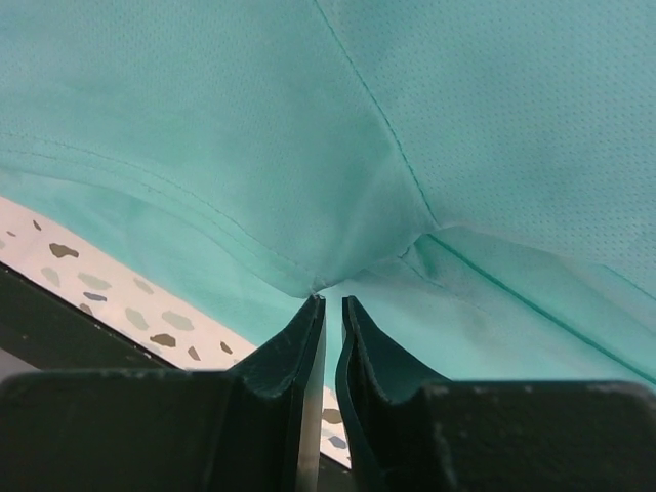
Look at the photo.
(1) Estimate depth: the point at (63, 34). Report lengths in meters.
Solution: The depth is 0.124 meters.
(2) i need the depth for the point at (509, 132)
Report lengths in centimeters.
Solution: I'd say 10.6 centimeters.
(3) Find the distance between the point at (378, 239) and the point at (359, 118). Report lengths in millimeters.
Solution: 41 millimeters
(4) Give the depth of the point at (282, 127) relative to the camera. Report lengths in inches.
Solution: 5.0 inches from the camera.
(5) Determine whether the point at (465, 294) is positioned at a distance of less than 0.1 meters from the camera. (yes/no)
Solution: No.
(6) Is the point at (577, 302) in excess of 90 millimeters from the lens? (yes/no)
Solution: Yes.
